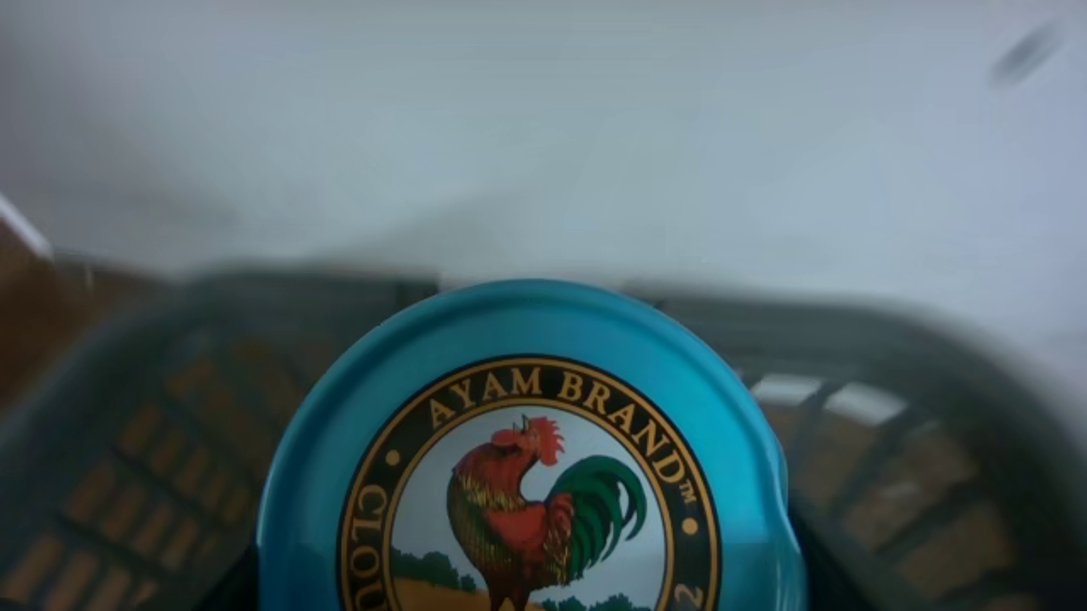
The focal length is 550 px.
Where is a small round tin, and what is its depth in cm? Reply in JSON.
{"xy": [530, 465], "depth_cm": 7.3}
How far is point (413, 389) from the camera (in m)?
0.075
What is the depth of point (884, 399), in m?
0.244
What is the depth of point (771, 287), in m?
0.450
